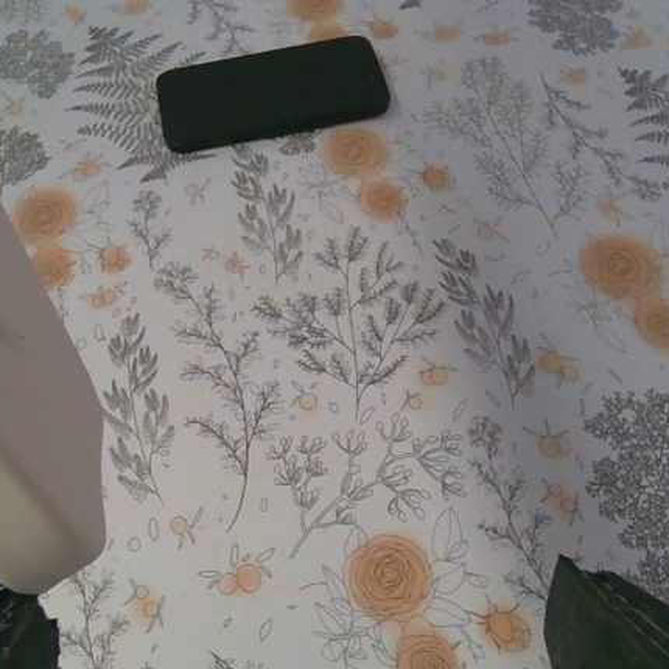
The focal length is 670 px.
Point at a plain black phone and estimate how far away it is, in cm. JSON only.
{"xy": [255, 97], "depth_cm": 43.2}
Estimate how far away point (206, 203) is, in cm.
40.6
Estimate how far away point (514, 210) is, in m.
0.397
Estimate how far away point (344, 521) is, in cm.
32.1
